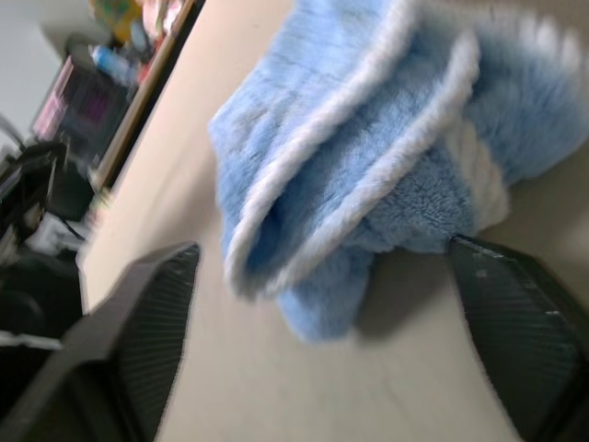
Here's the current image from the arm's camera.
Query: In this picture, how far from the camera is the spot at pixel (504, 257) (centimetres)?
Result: 7.5 centimetres
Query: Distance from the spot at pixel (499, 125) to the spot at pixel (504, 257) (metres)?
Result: 0.033 metres
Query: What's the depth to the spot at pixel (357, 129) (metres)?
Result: 0.086 metres
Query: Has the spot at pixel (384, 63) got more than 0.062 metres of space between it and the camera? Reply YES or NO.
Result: YES
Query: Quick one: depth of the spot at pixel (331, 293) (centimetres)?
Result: 11.6 centimetres
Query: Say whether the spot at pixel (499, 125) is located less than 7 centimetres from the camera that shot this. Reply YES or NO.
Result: NO
